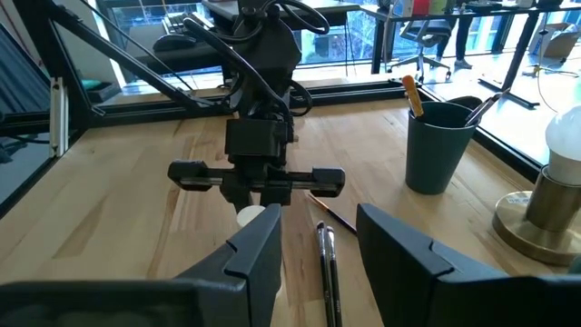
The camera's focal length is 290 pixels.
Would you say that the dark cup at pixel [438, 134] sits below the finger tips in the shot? no
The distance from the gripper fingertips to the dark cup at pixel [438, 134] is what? 11 inches
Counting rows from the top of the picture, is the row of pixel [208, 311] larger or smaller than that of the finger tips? larger
